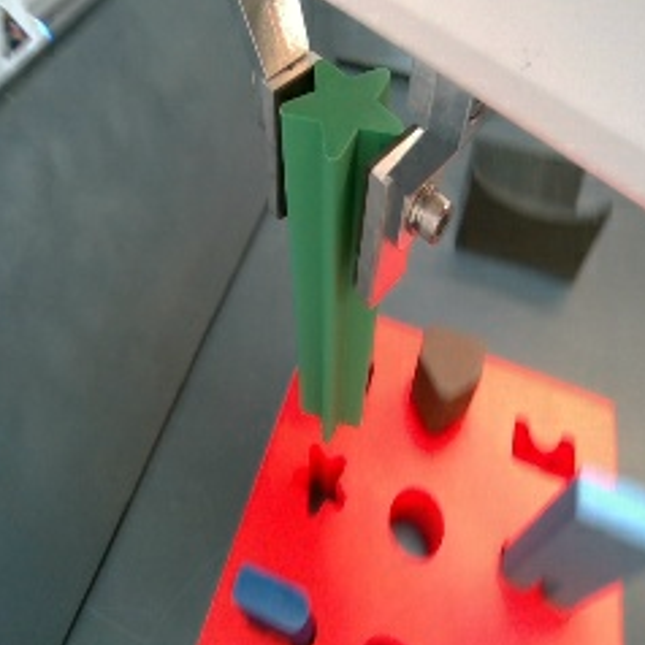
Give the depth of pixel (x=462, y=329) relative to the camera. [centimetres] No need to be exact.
41cm.
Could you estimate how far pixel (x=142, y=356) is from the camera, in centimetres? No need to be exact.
35cm.
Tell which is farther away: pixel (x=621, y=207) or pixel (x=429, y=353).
Pixel (x=621, y=207).
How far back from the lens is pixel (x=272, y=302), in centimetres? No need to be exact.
43cm.
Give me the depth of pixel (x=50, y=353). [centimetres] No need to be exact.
30cm.
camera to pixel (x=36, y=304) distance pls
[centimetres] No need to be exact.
30cm.
